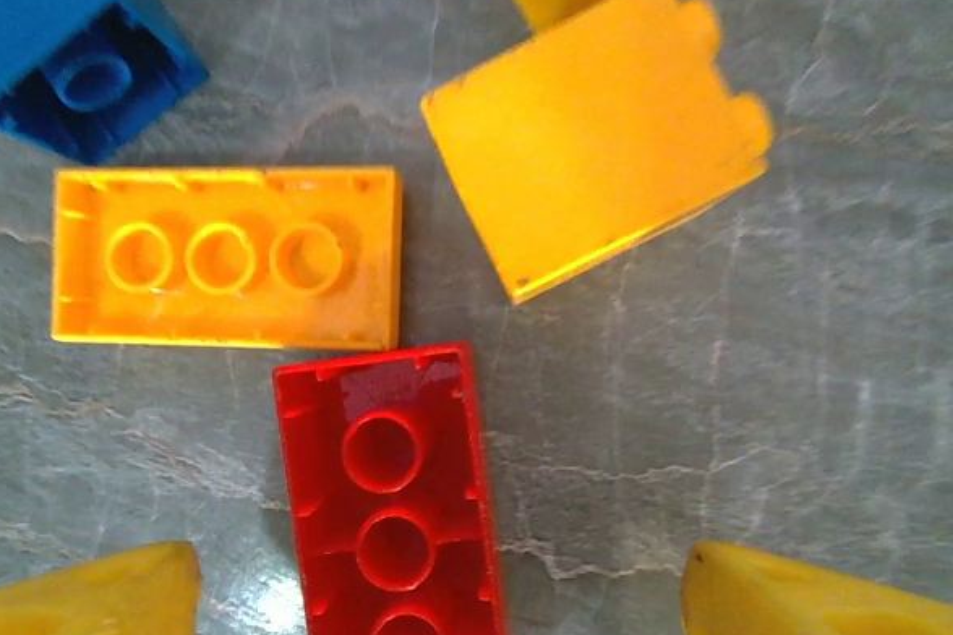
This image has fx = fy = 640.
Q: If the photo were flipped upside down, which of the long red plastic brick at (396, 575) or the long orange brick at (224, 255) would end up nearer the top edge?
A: the long red plastic brick
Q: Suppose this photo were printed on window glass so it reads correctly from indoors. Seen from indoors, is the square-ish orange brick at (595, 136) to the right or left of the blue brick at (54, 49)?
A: right
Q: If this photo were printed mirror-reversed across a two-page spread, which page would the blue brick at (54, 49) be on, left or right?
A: right
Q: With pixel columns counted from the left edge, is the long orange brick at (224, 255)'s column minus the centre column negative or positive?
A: negative
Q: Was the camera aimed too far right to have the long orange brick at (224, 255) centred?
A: yes
